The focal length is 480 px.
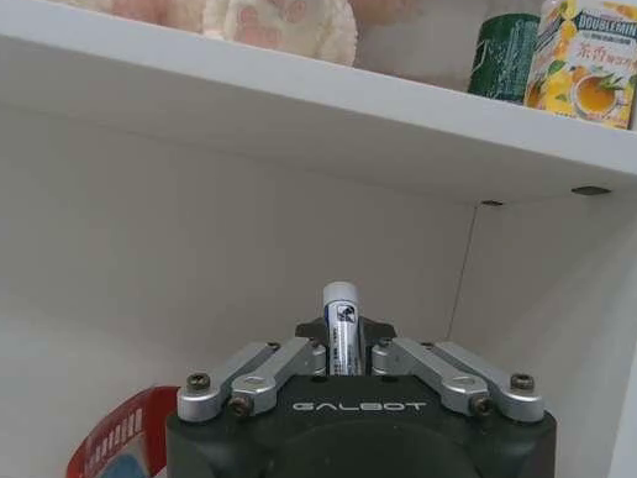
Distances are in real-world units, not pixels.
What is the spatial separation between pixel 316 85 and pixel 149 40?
70mm

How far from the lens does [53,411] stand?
1.431 feet

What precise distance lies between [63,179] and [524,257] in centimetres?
38.8

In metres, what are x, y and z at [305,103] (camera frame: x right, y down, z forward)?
(-0.005, -0.057, 0.199)

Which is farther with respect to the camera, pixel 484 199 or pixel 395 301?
pixel 395 301

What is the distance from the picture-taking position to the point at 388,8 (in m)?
0.311

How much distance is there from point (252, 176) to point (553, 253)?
256 mm

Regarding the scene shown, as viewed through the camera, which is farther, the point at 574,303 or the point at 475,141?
the point at 574,303

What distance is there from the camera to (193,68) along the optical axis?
19.4 centimetres

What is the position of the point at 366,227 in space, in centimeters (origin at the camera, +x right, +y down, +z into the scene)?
(4.3, -1.0, 43.7)

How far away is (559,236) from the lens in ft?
0.928

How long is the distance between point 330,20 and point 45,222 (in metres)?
0.343

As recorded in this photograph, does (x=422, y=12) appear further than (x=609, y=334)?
Yes

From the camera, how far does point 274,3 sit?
0.687 feet

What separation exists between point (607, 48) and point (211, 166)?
1.025 feet

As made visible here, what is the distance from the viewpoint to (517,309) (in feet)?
1.043

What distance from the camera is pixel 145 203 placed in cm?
43.2

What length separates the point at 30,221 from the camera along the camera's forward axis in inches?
16.96

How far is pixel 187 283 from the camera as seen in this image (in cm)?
43.5

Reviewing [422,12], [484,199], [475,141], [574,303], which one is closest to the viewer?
[475,141]

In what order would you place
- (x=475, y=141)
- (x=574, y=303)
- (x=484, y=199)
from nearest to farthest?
(x=475, y=141), (x=574, y=303), (x=484, y=199)

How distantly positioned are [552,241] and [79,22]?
0.895 feet

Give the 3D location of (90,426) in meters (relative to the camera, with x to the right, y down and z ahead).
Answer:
(-0.205, 0.169, 0.437)
